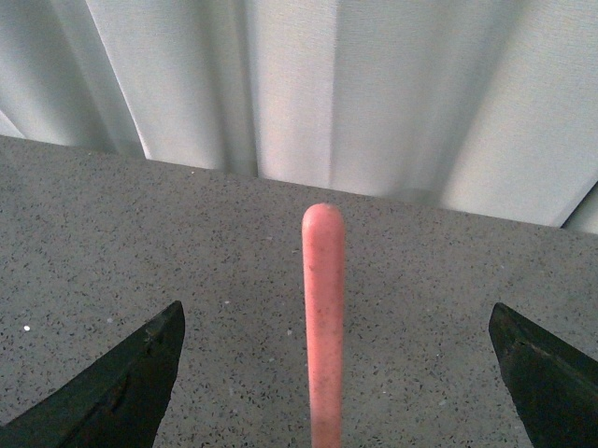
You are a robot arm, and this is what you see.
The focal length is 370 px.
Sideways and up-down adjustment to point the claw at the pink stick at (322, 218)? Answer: Left: 0.1 inches; up: 1.5 inches
